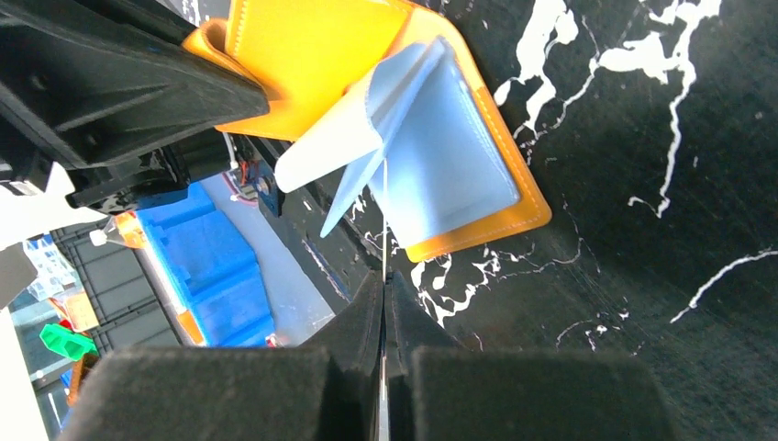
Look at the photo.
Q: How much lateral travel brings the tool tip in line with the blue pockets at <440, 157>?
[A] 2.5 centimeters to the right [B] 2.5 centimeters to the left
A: A
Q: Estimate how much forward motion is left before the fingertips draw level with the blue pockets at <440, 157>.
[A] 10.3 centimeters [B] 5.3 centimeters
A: B
